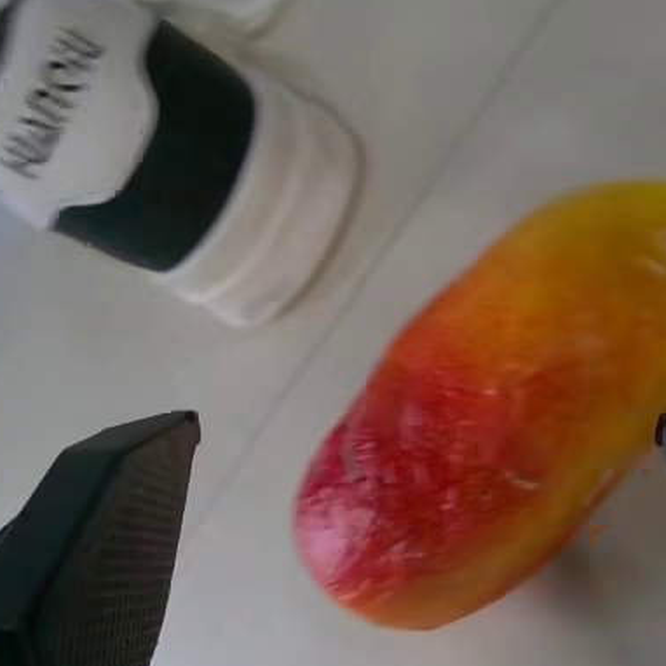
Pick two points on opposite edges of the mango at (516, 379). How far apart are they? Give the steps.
Actual size ≈ 4.7 cm
Endpoints: (428, 305), (625, 471)
Apparent size = √((625 − 428)² + (471 − 305)²) = 258 px
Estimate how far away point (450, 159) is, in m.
0.214
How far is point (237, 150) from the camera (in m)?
0.222
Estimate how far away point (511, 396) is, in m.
0.115
